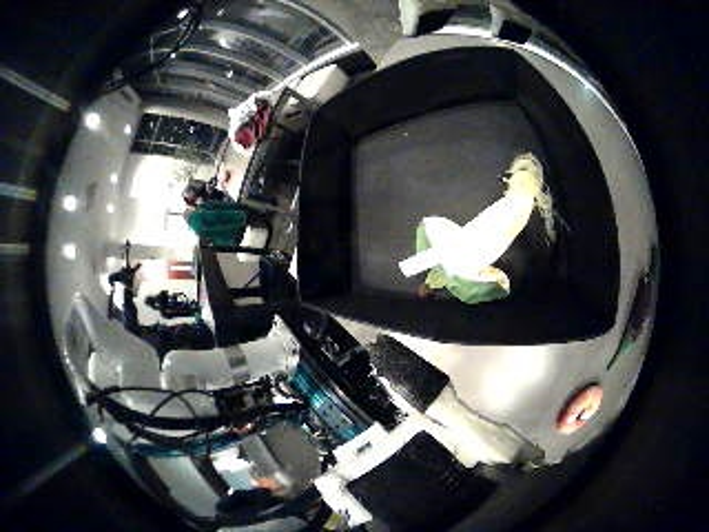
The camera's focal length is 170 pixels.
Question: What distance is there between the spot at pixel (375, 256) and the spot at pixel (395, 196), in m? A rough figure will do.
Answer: 0.12 m

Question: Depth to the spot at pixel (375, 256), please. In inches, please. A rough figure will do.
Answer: 13 in

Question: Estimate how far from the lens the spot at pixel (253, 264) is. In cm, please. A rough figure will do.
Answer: 218 cm

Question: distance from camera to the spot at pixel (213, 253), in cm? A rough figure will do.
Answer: 87 cm

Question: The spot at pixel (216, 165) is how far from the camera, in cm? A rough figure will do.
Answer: 411 cm

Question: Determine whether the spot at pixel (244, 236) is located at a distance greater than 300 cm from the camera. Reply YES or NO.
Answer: NO

